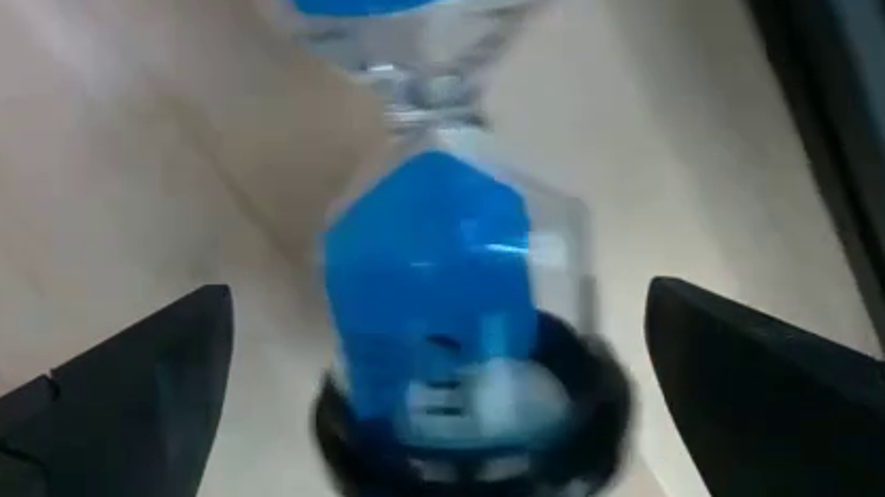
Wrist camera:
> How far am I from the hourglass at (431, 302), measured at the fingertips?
The fingertips are 29 millimetres from the hourglass at (431, 302).
